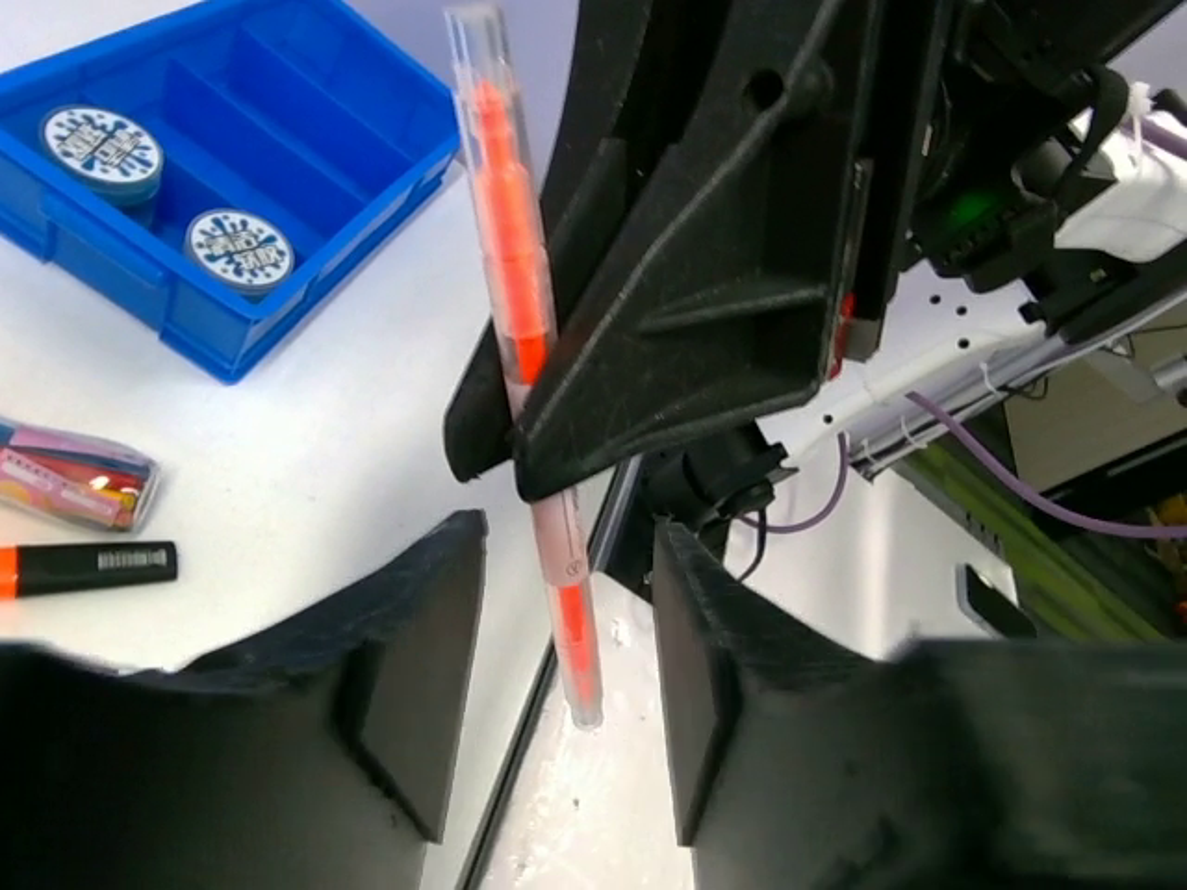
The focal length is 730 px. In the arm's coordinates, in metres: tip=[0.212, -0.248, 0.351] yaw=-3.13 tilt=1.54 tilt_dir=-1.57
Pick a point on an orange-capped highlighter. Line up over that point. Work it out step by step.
Orange-capped highlighter: at (56, 566)
Where the gripper would land: (563, 533)
Gap right in the picture ≈ -0.124 m
Gap up in the picture ≈ 0.099 m (measured parallel to the ground, though from here the point appears below the landing spot)
Picture right, in the arm's axes = (cos(yaw), sin(yaw)) = (cos(-3.13), sin(-3.13)) = (-1.000, -0.012)
Picture up, in the arm's axes = (-sin(yaw), cos(yaw)) = (0.012, -1.000)
Move = gap right × picture right + gap up × picture up = -0.124 × (-1.000, -0.012) + 0.099 × (0.012, -1.000) = (0.125, -0.098) m
Target = tip + move = (0.212, -0.248) + (0.125, -0.098) = (0.337, -0.346) m
Length of the move = √(0.125² + (-0.098)²) = 0.159 m
Lined up before the move (within 0.02 m)? 0.159 ≥ 0.02, so no
